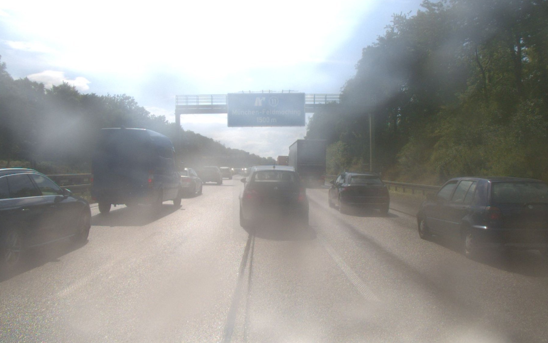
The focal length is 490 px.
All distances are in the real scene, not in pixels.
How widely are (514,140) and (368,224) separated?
1830 centimetres

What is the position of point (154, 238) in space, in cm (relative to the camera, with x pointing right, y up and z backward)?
(-261, -138, -1068)

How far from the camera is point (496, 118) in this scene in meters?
32.6

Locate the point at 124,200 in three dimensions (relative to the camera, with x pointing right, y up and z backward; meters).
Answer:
(-4.58, -0.86, -15.01)

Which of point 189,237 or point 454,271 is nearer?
point 454,271

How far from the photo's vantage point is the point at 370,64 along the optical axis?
51249mm

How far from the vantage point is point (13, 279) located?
265 inches

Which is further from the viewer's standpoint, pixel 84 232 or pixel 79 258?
pixel 84 232

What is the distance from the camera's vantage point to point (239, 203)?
1152 cm

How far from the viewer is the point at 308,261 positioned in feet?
26.6

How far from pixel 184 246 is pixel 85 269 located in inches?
105

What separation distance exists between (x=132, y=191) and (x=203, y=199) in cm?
867

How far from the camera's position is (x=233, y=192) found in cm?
1180

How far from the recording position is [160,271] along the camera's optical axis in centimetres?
712

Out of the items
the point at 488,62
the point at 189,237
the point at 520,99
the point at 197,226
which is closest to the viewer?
the point at 189,237

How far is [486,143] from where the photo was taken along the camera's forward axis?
3192 centimetres

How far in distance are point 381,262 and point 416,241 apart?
2.64m

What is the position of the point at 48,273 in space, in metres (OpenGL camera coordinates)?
(-3.24, -1.39, -7.05)

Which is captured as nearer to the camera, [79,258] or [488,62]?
[79,258]

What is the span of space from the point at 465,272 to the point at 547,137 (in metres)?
20.9

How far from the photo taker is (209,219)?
14362 millimetres

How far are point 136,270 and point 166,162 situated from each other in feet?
33.4

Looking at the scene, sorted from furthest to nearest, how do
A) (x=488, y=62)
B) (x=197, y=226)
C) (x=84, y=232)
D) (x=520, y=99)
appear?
(x=488, y=62), (x=520, y=99), (x=197, y=226), (x=84, y=232)
